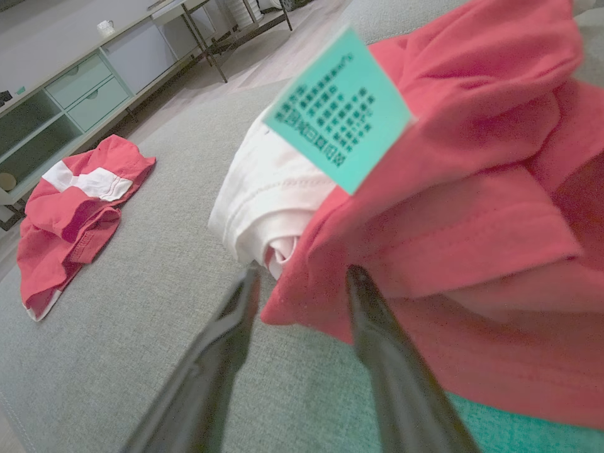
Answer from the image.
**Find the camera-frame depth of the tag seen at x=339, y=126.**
7.5 centimeters.

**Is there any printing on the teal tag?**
Yes, dark printed marks.

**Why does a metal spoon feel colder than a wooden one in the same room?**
Metal conducts heat away from your hand faster than wood does.

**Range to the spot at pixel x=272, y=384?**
13.0 centimeters.

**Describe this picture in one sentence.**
A gripper reaches toward a crumpled red and white garment with a teal tag on a grey padded surface, with another red and white garment lying farther back and furniture in the background.

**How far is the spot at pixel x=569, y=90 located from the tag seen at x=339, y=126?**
9.3 centimeters.

